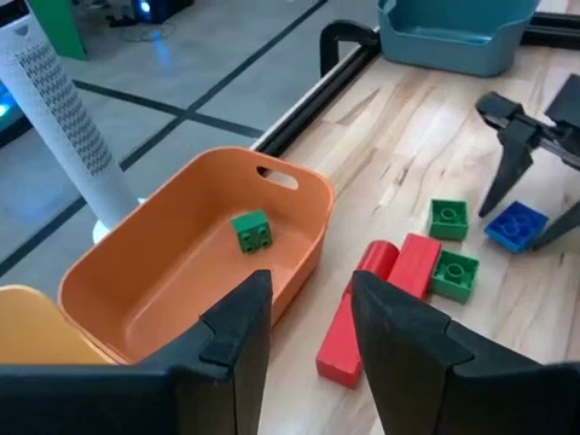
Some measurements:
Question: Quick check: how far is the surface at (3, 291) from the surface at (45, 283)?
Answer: Roughly 1.537 m in a straight line.

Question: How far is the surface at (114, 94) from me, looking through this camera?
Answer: It's roughly 2.560 m from the lens.

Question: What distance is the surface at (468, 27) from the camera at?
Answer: Somewhere near 0.632 m.

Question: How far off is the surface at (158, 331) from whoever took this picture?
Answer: Depth: 0.332 m.

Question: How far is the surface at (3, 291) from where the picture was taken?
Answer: About 0.232 m.

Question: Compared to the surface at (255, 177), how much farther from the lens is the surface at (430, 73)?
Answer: About 0.201 m further away.

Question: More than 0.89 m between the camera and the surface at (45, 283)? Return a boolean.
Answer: True

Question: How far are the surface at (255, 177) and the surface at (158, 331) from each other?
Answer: That's roughly 0.168 m.

